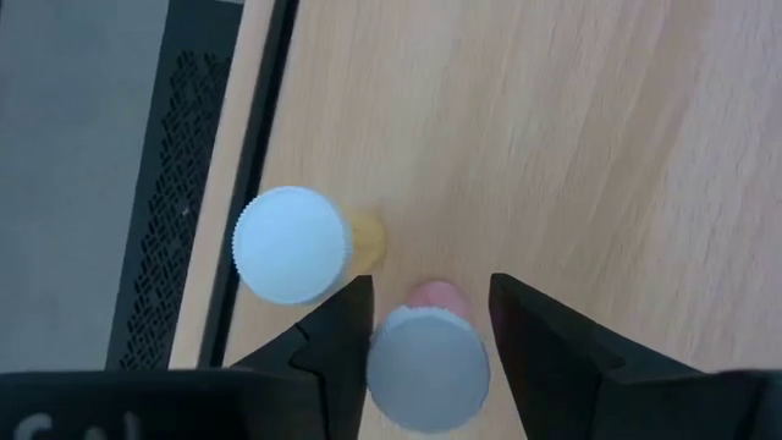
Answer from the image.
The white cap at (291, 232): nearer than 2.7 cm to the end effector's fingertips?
No
